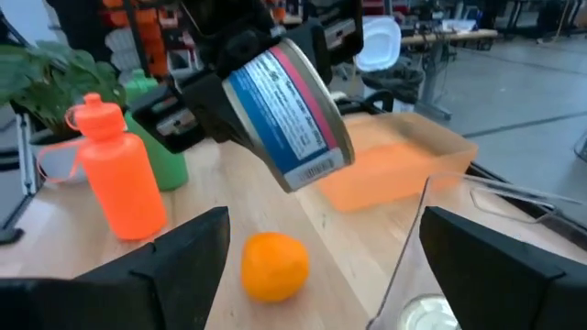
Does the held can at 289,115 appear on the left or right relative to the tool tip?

Left.

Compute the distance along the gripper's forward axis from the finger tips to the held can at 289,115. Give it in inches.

Approximately 1.8 inches.

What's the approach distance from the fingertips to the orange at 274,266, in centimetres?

Approximately 14.0 centimetres.

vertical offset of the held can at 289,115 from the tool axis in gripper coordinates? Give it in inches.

Up 1.1 inches.

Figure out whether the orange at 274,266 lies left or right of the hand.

Left.

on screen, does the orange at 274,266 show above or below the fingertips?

Below.

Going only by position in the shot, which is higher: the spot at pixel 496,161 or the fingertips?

The spot at pixel 496,161.

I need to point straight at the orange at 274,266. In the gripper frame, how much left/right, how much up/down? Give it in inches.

Left 1.2 inches, down 5.4 inches.

